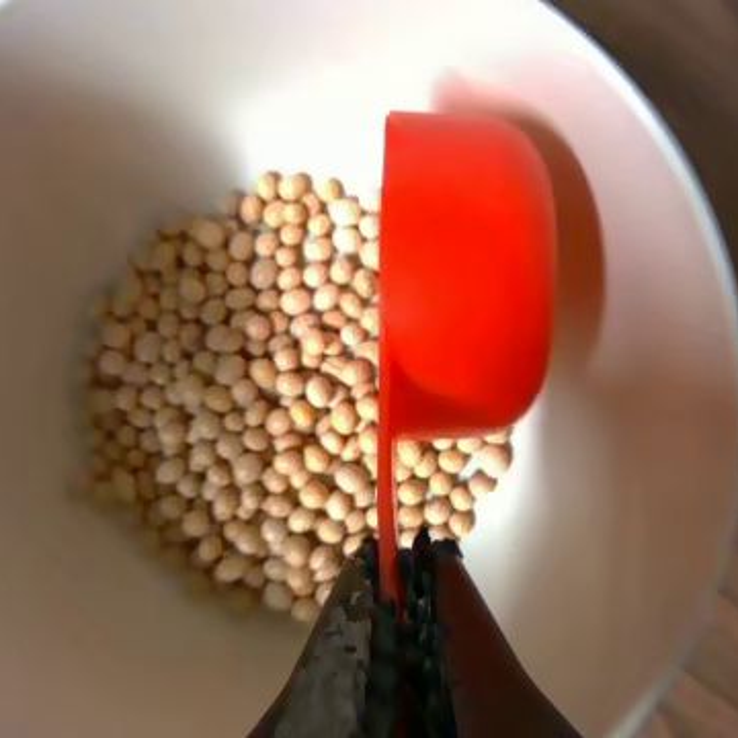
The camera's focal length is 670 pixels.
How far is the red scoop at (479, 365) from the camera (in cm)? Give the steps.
Actual span ≈ 2.8 cm
Edge pixels: (378, 365), (546, 365)
Span in the image = 546 - 378 = 168 px
Depth = focal length · actual span / span in the image = 670 · 2.8 / 168 = 11.2 cm
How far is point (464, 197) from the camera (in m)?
0.106
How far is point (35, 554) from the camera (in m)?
0.152
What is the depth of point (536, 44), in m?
0.112
